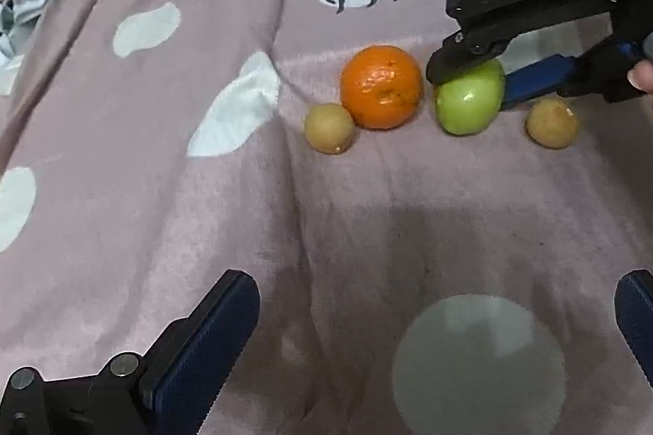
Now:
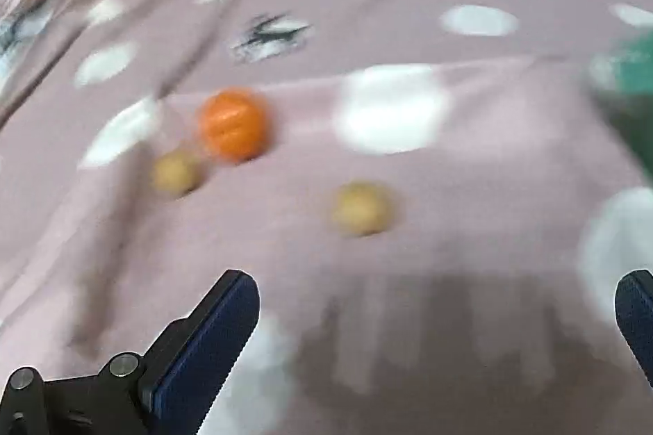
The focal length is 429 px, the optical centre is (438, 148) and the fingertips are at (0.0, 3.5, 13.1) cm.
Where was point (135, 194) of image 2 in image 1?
[290, 174]
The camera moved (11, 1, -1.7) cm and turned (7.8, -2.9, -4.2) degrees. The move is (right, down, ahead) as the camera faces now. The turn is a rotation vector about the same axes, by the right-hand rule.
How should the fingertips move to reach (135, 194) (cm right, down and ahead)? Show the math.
Same point in image 1: (290, 174)
Lens distortion: too large to triangulate
Depth by eye ≈ 19.5 cm
Right of the camera ≈ -16.9 cm
Down from the camera ≈ 2.5 cm
Offset = (right, down, depth) − fingertips = (-16.9, 2.5, 19.5) − (0.0, 3.5, 13.1) = (-16.9, -1.0, 6.4) cm
Would closing now pinch that exact spot? no
